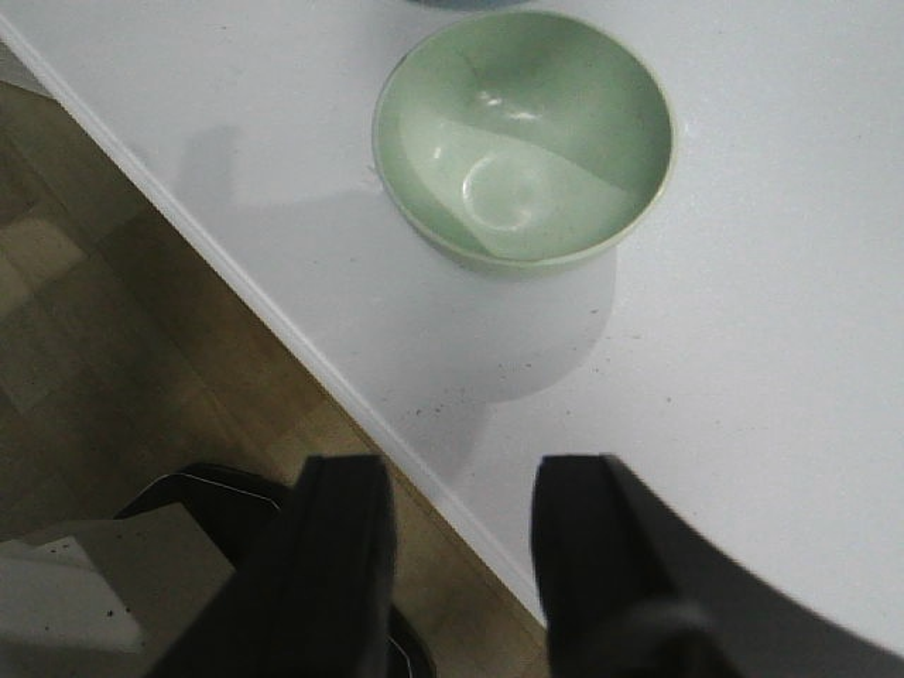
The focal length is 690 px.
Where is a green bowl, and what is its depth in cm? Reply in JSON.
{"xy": [523, 127], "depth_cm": 35.7}
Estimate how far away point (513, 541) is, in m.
0.30
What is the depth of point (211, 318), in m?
1.22
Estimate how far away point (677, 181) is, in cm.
35.8
